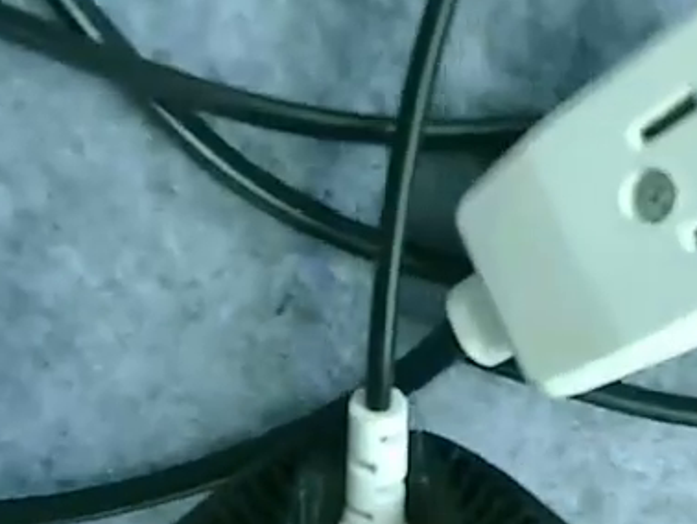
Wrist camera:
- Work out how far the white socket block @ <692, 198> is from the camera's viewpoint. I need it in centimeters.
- 8.1 cm or so.
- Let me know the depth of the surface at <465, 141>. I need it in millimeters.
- Around 109 mm.
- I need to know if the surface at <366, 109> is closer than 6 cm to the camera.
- no
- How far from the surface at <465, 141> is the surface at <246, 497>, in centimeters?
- My estimate is 5.4 cm.
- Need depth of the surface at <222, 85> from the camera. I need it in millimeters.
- Depth: 107 mm.
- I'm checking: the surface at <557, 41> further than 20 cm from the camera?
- no
